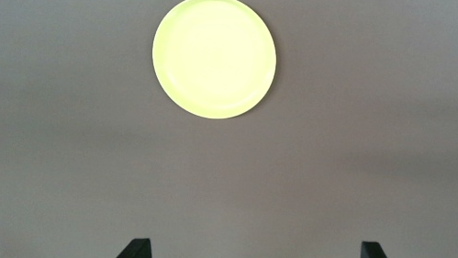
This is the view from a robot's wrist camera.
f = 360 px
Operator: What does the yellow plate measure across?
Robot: 0.186 metres
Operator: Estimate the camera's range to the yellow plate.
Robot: 0.548 metres
